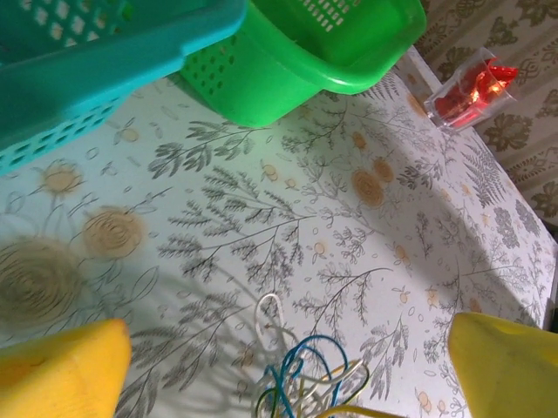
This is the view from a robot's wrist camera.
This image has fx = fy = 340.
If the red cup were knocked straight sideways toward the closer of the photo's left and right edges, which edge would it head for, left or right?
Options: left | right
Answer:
right
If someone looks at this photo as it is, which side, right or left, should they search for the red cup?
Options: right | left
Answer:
right
